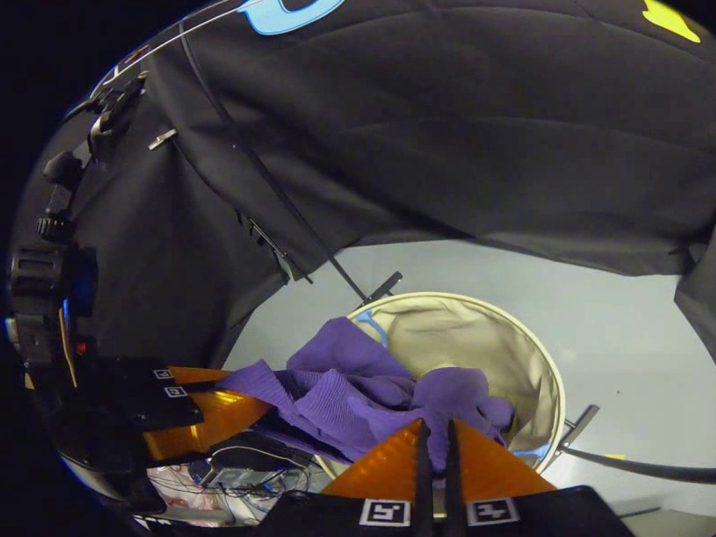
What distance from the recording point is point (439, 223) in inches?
37.73

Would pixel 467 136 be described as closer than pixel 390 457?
No

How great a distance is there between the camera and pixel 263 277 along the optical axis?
1360 millimetres

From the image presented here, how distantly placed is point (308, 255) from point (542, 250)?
0.95m

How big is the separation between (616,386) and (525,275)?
1.768 ft

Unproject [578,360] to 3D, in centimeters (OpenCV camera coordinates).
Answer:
(65.5, 31.3, 65.2)

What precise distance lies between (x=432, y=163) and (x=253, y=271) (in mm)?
971

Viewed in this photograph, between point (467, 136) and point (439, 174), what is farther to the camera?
point (439, 174)

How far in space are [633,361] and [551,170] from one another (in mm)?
721

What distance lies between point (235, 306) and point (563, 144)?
1.46 m

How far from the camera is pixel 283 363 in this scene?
1.12 metres

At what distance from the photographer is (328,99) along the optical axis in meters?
0.62

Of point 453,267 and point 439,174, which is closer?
point 439,174

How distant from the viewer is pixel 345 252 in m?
1.29

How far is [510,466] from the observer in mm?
74

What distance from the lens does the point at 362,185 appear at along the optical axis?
2.861ft

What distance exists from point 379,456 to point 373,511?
0.04m

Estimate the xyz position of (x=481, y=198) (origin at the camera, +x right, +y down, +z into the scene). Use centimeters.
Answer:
(33.9, -23.5, 75.4)

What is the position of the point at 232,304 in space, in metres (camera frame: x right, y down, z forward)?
(-0.625, 0.177, 1.328)

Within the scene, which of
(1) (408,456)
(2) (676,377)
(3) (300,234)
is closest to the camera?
(1) (408,456)

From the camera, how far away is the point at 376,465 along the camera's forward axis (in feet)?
0.30

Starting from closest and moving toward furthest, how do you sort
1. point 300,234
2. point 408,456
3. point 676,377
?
point 408,456, point 676,377, point 300,234

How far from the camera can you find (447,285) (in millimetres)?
983
